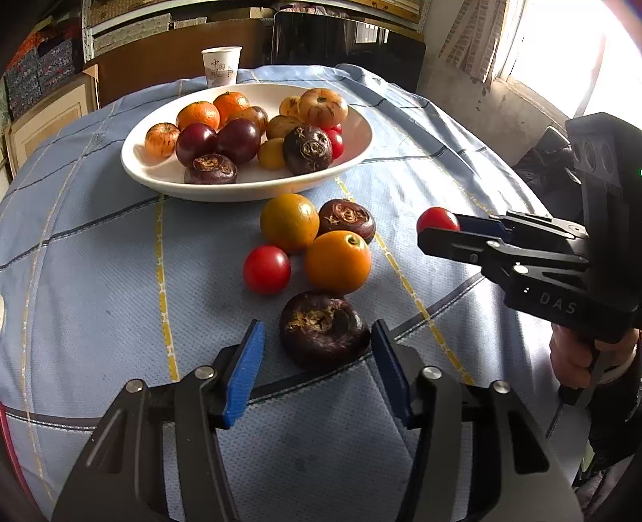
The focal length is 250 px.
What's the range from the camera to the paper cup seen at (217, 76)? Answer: approximately 31.5 cm
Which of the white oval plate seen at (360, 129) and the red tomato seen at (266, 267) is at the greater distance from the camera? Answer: the white oval plate
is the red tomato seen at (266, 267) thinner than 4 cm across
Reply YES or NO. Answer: YES
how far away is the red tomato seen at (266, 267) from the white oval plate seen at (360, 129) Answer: approximately 19.3 cm
